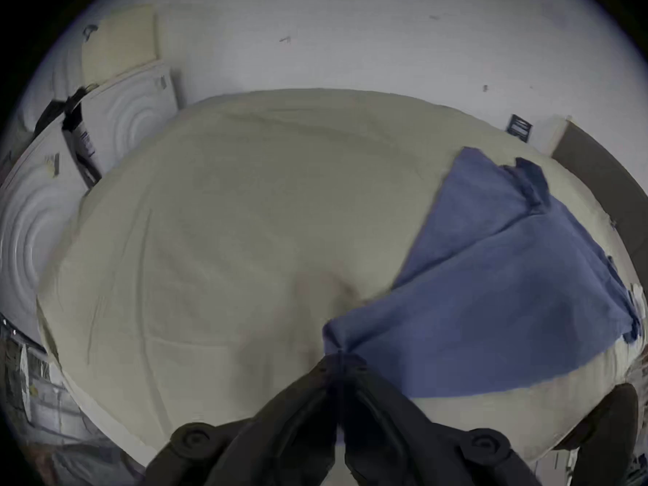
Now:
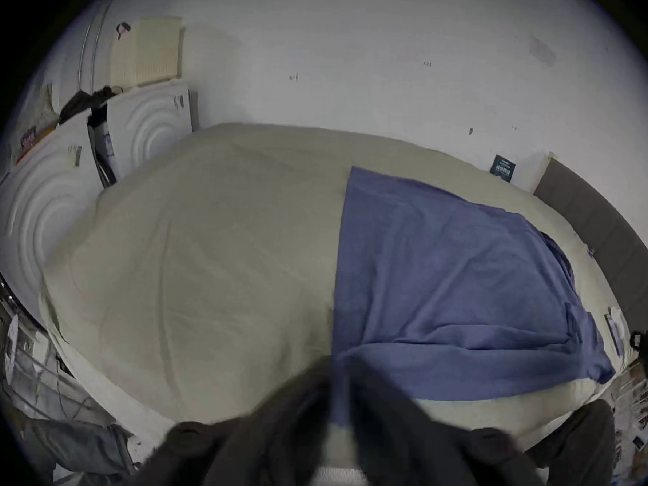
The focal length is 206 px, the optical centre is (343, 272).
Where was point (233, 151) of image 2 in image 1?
[223, 119]
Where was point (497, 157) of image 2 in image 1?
[514, 116]
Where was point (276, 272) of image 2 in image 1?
[289, 260]
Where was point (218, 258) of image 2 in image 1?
[207, 249]
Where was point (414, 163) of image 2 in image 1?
[433, 119]
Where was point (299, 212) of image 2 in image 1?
[311, 174]
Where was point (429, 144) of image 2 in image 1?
[441, 101]
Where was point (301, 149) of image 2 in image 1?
[302, 107]
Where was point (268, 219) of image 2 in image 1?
[271, 187]
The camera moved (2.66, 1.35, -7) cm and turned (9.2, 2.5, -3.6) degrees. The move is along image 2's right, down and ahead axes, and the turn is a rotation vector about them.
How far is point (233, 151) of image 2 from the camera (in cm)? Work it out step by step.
Same point in image 1: (223, 119)
Lens distortion: too large to triangulate
Depth ≈ 47.5 cm
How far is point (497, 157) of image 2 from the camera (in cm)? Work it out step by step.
Same point in image 1: (514, 116)
Lens distortion: too large to triangulate
Depth ≈ 88.0 cm
